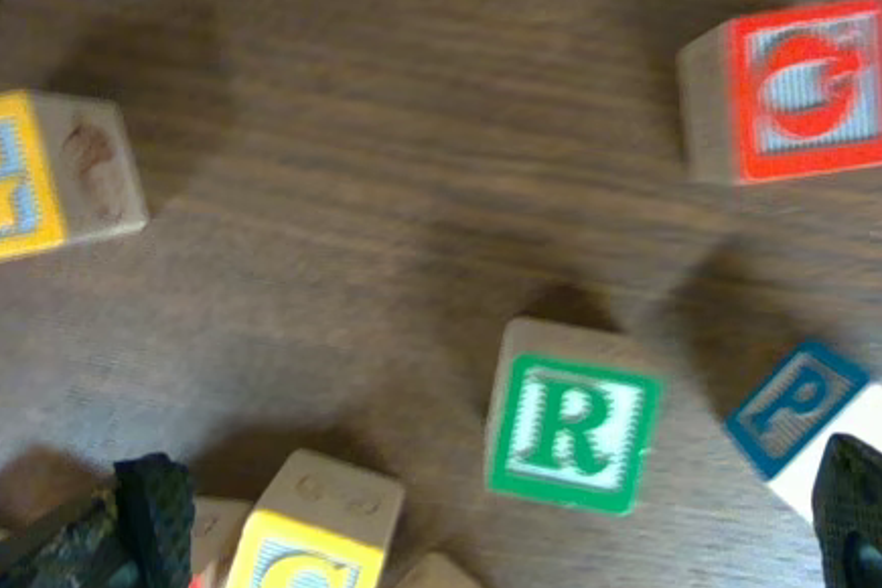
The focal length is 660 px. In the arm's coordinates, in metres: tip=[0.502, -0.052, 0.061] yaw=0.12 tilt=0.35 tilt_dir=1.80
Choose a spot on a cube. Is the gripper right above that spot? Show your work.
Cube: pixel (576, 384)
Going straight down, the gripper lands at: (484, 396)
Offset right in the image ≈ 0.018 m
Offset up in the image ≈ 0.005 m
Image right, in the arm's axes = (cos(yaw), sin(yaw)) = (cos(0.12), sin(0.12)) = (0.993, 0.120)
Image up, in the arm's axes = (-sin(yaw), cos(yaw)) = (-0.120, 0.993)
Move = offset right * image right + offset up * image up = 0.018 * (0.993, 0.120) + 0.005 * (-0.120, 0.993) = (0.017, 0.007) m
Target = tip + move = (0.502, -0.052) + (0.017, 0.007) = (0.519, -0.045) m
Length of the move = sqrt(0.017^2 + 0.007^2) = 0.018 m
Lined up (within 0.02 m)? 0.018 < 0.02, so yes
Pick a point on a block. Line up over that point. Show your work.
Block: pixel (789, 74)
Going straight down, the gripper lands at: (484, 396)
Offset right in the image ≈ 0.054 m
Offset up in the image ≈ 0.064 m
Image right, in the arm's axes = (cos(yaw), sin(yaw)) = (cos(0.12), sin(0.12)) = (0.993, 0.120)
Image up, in the arm's axes = (-sin(yaw), cos(yaw)) = (-0.120, 0.993)
Move = offset right * image right + offset up * image up = 0.054 * (0.993, 0.120) + 0.064 * (-0.120, 0.993) = (0.046, 0.070) m
Target = tip + move = (0.502, -0.052) + (0.046, 0.070) = (0.548, 0.018) m
Length of the move = sqrt(0.046^2 + 0.070^2) = 0.084 m
Lined up before the move (within 0.02 m)? 0.084 >= 0.02, so no
